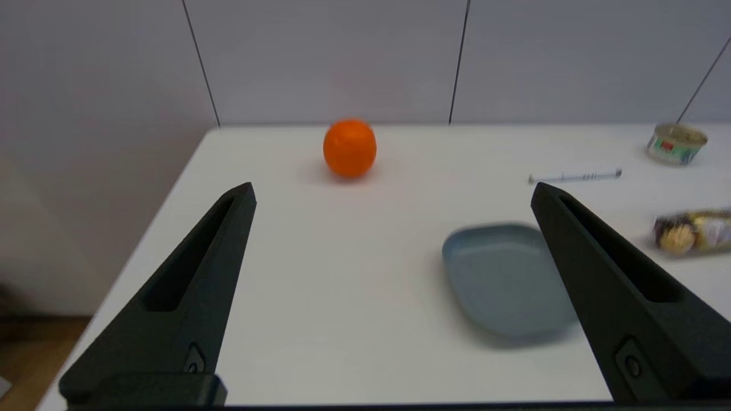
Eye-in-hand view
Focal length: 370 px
Tell me the width of the orange in the real world. I need it in centimetres. Roughly is fine.
Answer: 7
How far would I have to move to get from the plate at column 505, row 279 to the orange at column 349, row 148 in a straight line, in centimetres? Roughly is fine.
Answer: 25
Depth estimate for the pen, please. I need it in centimetres. Roughly is fine.
Answer: 52
Along the viewing direction, how far away is the plate, in centimetres? Roughly is fine.
Answer: 38
